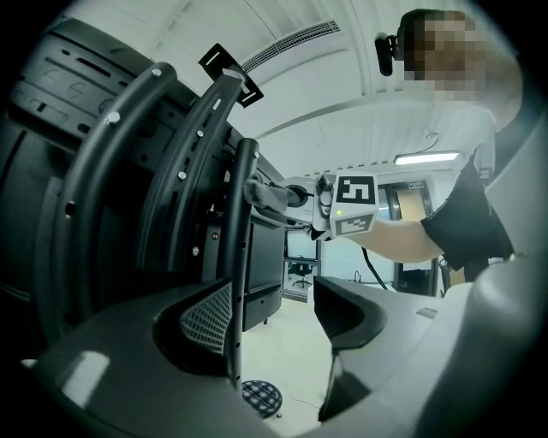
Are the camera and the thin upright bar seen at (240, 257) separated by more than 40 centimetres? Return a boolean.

false

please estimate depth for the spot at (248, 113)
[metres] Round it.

1.19 metres

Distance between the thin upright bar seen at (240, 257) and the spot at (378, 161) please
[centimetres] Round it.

321 centimetres

